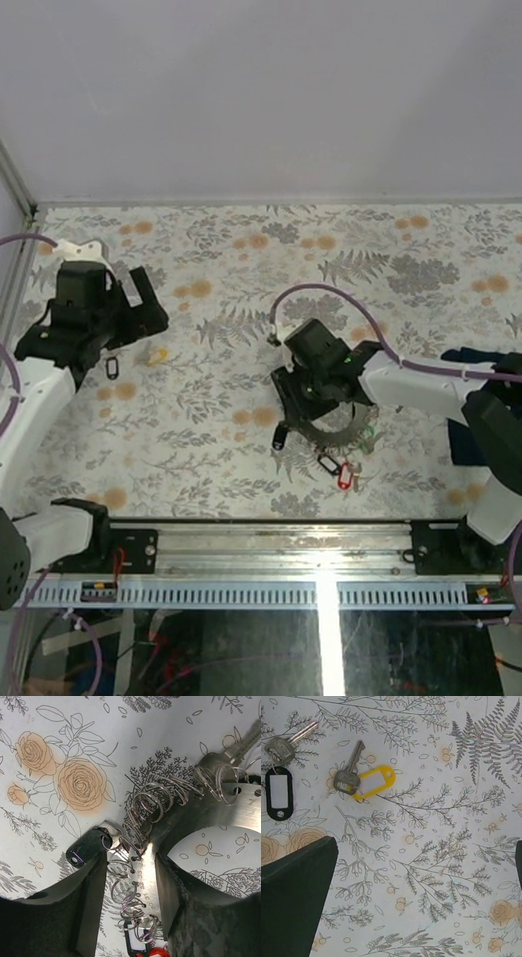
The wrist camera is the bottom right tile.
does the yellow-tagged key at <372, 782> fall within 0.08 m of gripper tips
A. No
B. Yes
A
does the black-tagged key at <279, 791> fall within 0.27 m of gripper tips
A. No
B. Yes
B
